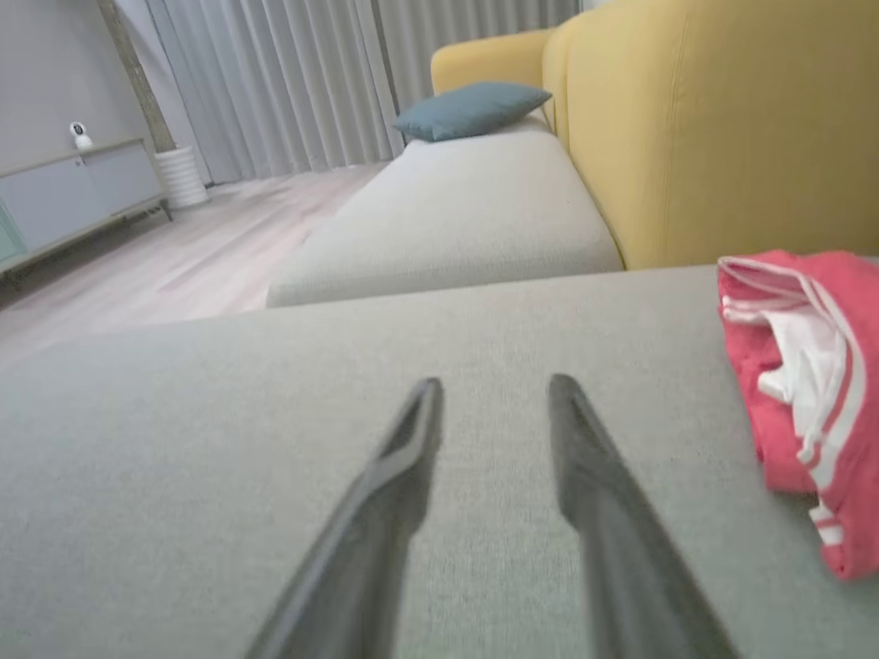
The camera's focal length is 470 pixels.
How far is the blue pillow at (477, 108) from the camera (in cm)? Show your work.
True size: about 52.7 cm
Edge pixels: (404, 133), (539, 88)
Size in the image = sqrt((539 - 404)^2 + (133 - 88)^2) = 142 px
Distance = focal length * true size / size in the image = 470 * 52.7 / 142 = 174.4 cm
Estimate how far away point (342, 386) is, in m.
0.355
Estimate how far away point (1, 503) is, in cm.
30.8
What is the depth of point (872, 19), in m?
0.447
